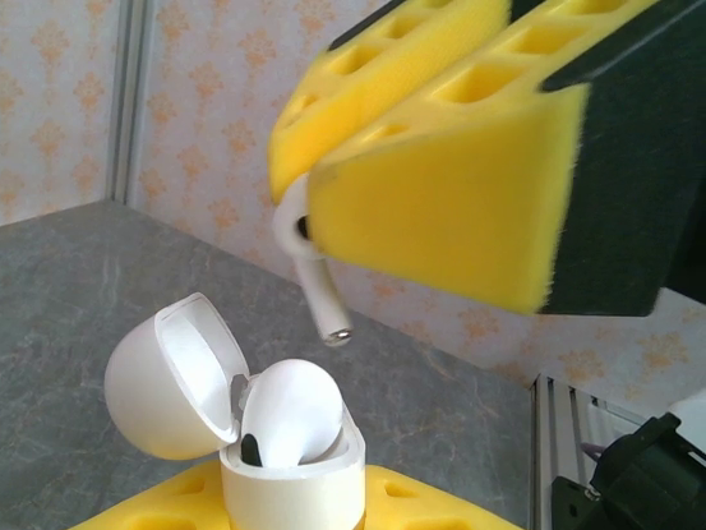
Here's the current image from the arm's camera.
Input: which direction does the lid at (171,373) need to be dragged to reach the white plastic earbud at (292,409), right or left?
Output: right
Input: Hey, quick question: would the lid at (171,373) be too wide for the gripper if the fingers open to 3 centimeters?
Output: no
